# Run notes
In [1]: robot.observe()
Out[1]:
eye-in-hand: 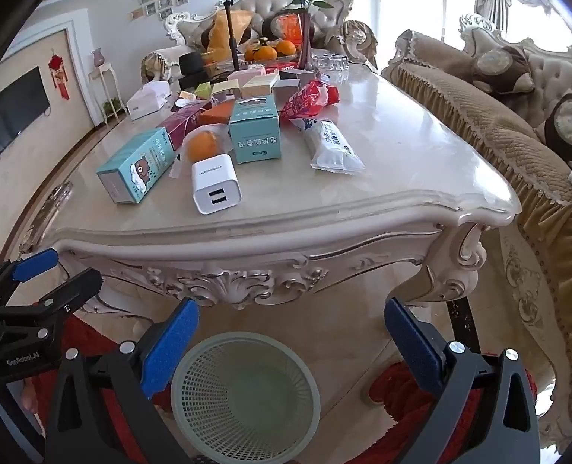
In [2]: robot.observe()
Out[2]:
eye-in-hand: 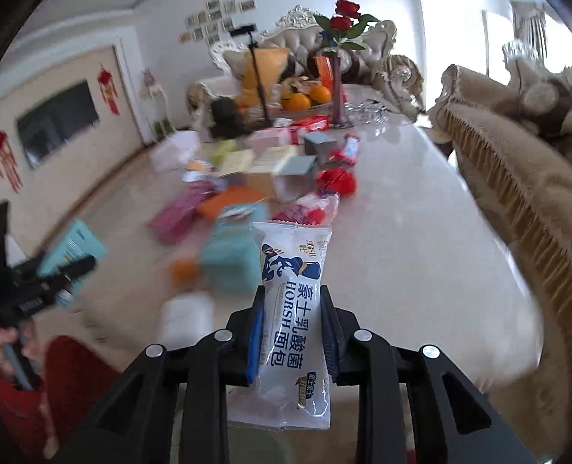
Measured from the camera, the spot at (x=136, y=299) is 22.2 centimetres away.
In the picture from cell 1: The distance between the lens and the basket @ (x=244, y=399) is 42.9 centimetres.
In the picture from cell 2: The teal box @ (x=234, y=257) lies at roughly 18.0 centimetres from the camera.
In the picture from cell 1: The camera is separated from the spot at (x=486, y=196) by 17.2 centimetres.
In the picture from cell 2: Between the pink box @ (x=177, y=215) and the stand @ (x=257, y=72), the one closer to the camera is the pink box.
